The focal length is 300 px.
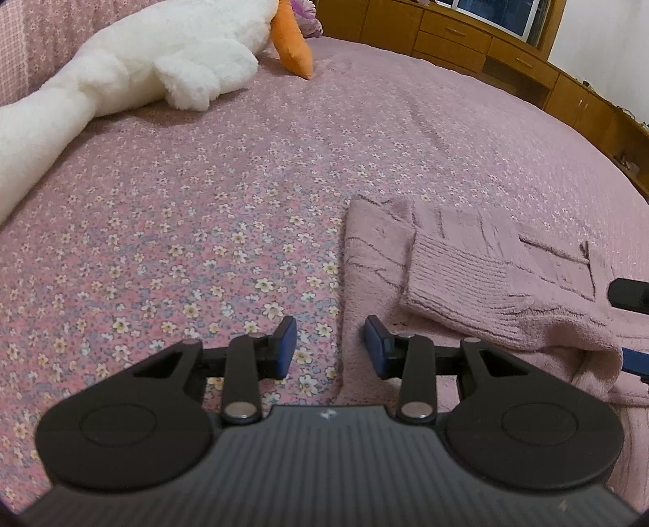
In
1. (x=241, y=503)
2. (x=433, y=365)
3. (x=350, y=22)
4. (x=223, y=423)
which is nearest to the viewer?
(x=241, y=503)

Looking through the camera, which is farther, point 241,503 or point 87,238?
point 87,238

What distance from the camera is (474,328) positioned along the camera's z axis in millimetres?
155

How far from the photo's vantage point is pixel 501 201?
33.8 cm

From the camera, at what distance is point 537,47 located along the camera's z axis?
6.225 feet

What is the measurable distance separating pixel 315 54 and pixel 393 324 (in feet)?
2.818

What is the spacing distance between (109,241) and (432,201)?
30.5 cm

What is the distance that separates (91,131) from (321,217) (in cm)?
37.4

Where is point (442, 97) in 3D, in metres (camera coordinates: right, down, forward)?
(0.279, -0.374, 0.634)

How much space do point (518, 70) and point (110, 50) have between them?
2661mm

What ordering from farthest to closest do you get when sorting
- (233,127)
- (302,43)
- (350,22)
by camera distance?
(350,22)
(302,43)
(233,127)

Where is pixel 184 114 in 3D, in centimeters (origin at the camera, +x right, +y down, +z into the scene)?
(-20.6, -19.6, 36.8)

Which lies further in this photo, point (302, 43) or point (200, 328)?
point (302, 43)

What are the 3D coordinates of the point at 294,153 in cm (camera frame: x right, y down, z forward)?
(-3.8, -10.8, 32.3)

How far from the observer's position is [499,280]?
0.188 meters

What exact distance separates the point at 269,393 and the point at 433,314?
0.098 m

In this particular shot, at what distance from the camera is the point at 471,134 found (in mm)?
489

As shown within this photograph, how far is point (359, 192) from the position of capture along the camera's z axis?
0.289m

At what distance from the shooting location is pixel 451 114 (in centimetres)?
55.0

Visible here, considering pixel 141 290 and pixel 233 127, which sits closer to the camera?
pixel 141 290

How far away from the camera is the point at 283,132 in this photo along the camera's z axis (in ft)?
1.170

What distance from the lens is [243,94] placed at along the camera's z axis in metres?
0.445

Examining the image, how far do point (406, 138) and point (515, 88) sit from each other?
8.534 ft
